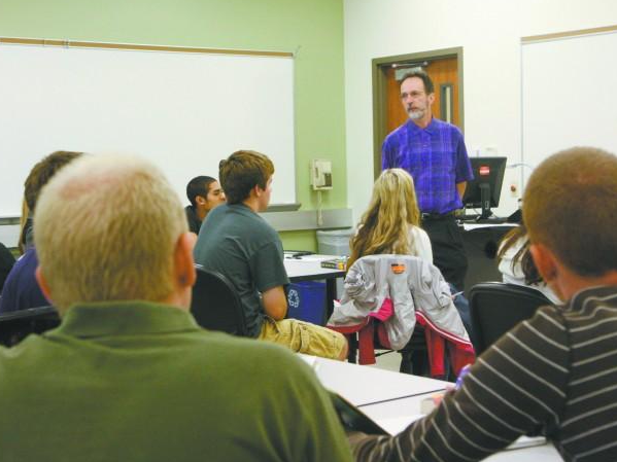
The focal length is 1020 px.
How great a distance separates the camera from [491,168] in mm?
6824

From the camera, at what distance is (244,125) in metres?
7.93

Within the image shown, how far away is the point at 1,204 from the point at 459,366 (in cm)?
372

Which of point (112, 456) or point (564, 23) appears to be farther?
point (564, 23)

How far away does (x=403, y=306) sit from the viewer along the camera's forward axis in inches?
166

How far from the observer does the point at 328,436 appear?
1.08 metres

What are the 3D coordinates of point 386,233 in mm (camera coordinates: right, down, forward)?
(337, 9, 4415)

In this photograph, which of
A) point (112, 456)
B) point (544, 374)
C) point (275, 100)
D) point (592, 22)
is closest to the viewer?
point (112, 456)

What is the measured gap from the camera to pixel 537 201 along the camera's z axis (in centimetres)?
144

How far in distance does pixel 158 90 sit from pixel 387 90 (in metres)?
1.95

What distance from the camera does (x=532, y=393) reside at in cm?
133

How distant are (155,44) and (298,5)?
1.35 m

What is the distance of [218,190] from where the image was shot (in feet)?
18.7

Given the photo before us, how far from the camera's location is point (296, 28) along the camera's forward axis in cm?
815

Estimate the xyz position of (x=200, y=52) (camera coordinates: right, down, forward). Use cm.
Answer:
(-82, -134, 764)

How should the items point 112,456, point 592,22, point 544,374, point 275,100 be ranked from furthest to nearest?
point 275,100
point 592,22
point 544,374
point 112,456

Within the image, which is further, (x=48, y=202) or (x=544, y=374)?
(x=544, y=374)

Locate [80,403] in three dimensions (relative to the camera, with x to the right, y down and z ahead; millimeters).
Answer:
(-233, 177, 1029)

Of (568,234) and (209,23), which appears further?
(209,23)

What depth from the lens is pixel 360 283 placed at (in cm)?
429

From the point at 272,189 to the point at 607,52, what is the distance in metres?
2.72

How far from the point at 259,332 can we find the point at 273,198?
14.4ft

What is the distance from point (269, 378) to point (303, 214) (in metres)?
7.20
